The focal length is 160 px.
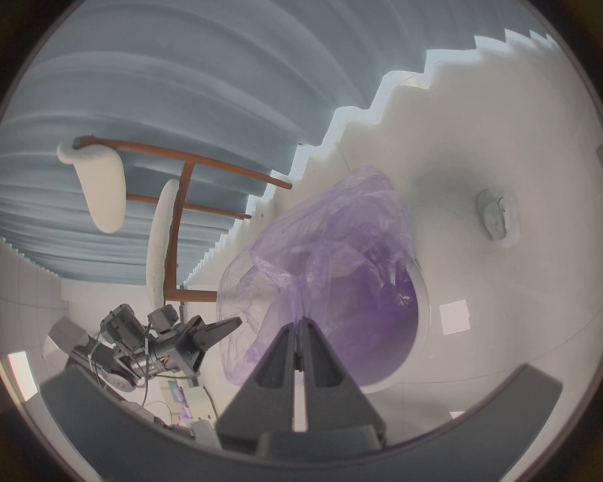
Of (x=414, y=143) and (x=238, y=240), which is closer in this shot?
(x=414, y=143)

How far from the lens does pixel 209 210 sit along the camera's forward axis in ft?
2.400

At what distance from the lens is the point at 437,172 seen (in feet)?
0.968

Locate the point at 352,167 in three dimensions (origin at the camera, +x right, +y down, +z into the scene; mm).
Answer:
(160, -231, 471)

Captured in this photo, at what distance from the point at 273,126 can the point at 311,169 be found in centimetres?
21.2

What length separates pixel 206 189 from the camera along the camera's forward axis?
66.0 centimetres

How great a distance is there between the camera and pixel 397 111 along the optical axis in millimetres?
363

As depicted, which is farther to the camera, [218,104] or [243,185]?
[243,185]

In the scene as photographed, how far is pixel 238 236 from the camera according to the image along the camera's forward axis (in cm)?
97.6

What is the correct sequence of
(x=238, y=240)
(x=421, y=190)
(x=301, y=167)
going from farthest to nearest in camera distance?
(x=238, y=240) → (x=301, y=167) → (x=421, y=190)

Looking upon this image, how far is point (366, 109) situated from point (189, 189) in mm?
748

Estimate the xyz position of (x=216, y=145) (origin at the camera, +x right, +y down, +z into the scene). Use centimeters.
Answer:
(-26.4, -30.1, 43.3)

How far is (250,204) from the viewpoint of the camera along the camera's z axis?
0.871 meters

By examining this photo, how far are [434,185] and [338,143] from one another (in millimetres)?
355

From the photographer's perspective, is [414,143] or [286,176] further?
[286,176]

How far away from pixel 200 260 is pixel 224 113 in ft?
5.275

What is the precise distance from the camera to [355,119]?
473 mm

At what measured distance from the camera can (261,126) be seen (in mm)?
484

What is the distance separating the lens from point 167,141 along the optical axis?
379 mm

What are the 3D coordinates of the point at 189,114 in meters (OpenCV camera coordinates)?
(-0.320, -0.364, 0.336)

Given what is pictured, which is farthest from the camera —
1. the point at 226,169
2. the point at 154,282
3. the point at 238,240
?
the point at 238,240

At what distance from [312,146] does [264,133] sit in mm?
202

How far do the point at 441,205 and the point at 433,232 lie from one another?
0.063 meters
